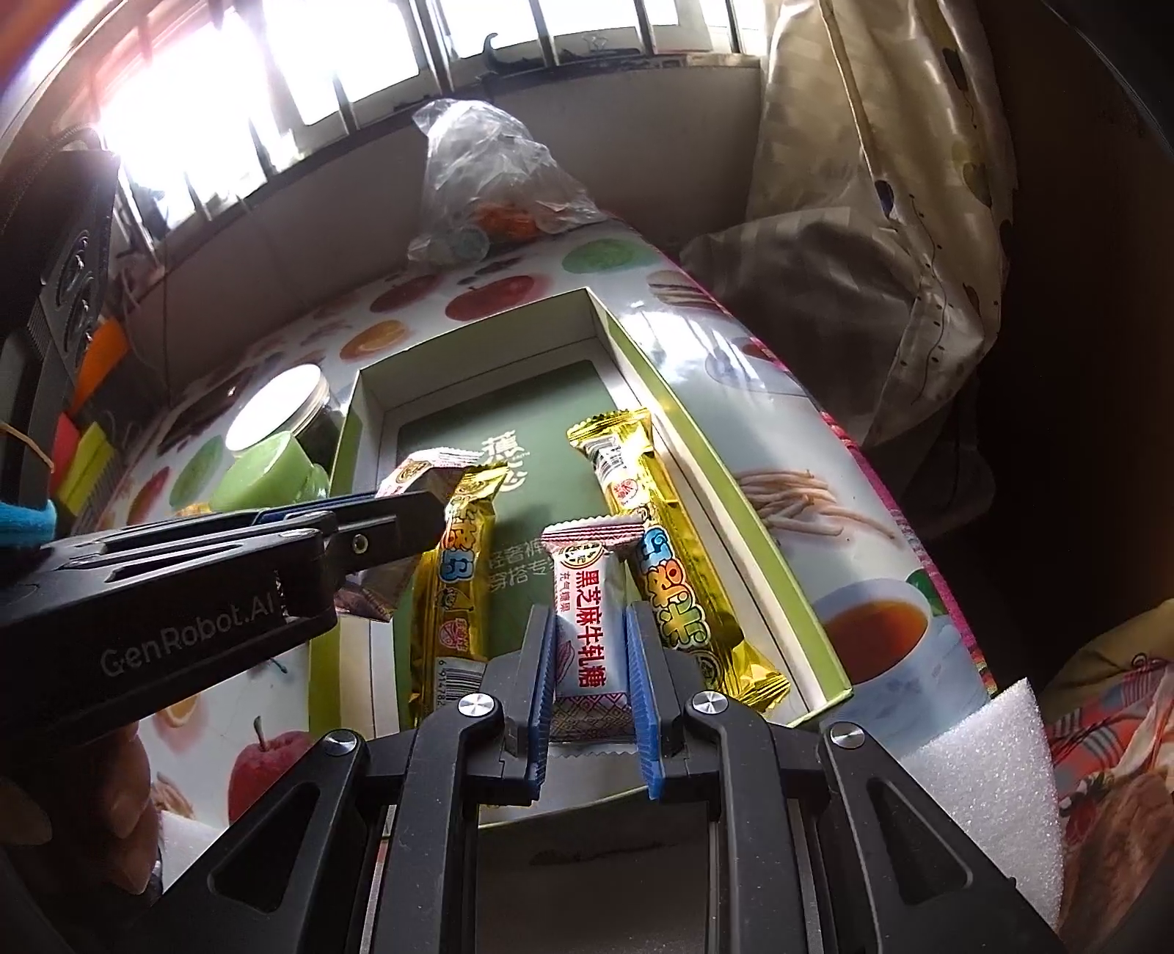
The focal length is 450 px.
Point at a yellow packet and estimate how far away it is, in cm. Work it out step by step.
Pixel: (674, 574)
Endpoints: (637, 585), (704, 550)
Size in pixels = √((704 - 637)² + (585 - 550)²) = 76 px
Actual size ≈ 2.4 cm
Distance from the camera = focal length × actual size / size in pixels = 450 × 2.4 / 76 = 14.2 cm
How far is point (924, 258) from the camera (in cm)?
33.1
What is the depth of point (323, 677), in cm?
12.3
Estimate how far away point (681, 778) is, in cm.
6.5
